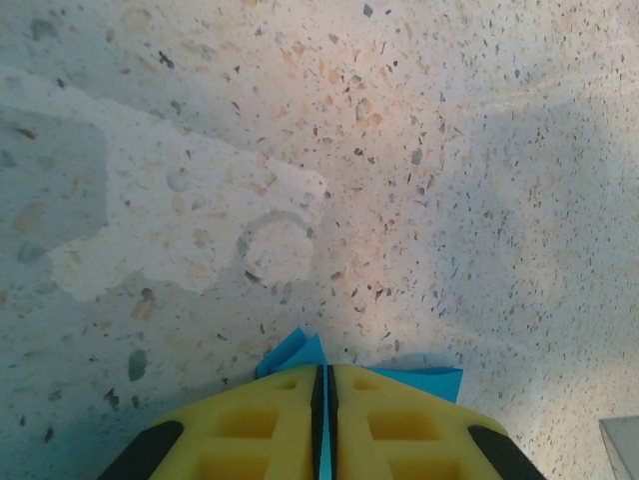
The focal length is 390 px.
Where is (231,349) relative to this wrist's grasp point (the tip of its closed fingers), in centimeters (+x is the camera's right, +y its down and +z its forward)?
(-2.0, -1.1, -1.2)

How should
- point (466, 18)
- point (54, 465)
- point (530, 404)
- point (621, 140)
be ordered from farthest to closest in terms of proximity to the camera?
point (621, 140) → point (530, 404) → point (466, 18) → point (54, 465)

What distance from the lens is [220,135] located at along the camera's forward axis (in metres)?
0.07

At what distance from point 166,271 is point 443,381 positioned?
9.7cm

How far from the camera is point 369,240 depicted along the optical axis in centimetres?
10.2

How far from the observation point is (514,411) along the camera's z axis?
0.554ft

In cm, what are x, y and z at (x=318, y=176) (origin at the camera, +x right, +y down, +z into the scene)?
(0.0, -1.4, 8.9)

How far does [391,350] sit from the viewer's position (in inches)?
4.43

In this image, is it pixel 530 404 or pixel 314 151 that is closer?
pixel 314 151

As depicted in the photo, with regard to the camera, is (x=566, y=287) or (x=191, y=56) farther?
(x=566, y=287)

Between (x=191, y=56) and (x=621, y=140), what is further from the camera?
(x=621, y=140)

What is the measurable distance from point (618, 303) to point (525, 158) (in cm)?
16.4

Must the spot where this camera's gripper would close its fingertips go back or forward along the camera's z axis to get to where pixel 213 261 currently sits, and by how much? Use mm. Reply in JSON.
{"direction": "back", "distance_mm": 17}

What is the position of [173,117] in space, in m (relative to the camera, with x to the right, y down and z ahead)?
(-0.026, -0.022, 0.069)

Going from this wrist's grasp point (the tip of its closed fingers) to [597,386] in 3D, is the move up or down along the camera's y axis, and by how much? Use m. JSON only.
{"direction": "down", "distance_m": 0.057}

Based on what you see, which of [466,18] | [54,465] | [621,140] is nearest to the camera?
[54,465]

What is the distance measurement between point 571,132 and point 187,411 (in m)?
0.19

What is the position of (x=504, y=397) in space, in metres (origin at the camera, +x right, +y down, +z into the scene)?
(0.078, 0.066, 0.161)

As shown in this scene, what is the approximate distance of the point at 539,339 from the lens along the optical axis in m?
0.18

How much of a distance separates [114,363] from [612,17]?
0.25 metres

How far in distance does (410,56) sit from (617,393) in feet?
0.95

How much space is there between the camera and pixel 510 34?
13.2 centimetres

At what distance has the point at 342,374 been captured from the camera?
81 millimetres

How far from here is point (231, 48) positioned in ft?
0.24

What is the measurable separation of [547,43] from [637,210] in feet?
0.53

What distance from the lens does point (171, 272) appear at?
72 mm

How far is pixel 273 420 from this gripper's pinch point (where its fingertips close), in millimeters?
26
